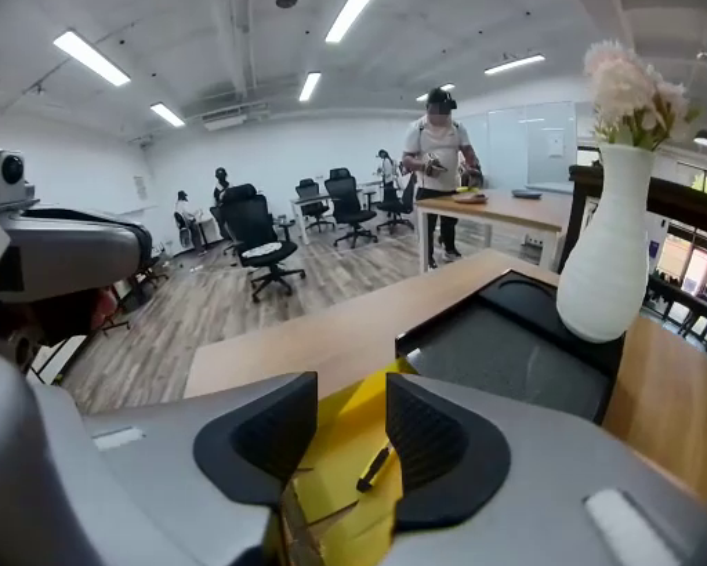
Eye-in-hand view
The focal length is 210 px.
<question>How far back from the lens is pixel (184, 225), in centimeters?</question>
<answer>approx. 394.8 centimeters</answer>
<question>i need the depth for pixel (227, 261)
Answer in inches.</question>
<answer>approx. 134.8 inches</answer>
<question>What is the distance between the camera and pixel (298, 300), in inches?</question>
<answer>approx. 78.4 inches</answer>
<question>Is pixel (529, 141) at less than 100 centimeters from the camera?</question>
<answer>no</answer>
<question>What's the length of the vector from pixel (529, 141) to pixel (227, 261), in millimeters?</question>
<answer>approx. 6552 millimeters</answer>
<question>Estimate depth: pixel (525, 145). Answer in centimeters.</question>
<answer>approx. 318.0 centimeters</answer>
